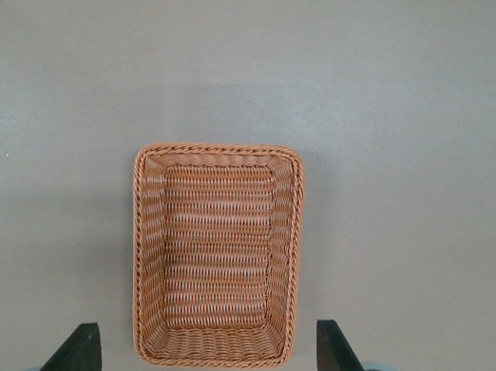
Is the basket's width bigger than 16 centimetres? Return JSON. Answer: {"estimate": true}
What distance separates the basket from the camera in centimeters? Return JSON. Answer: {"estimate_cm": 58.5}
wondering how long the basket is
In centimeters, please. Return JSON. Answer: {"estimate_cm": 33.8}
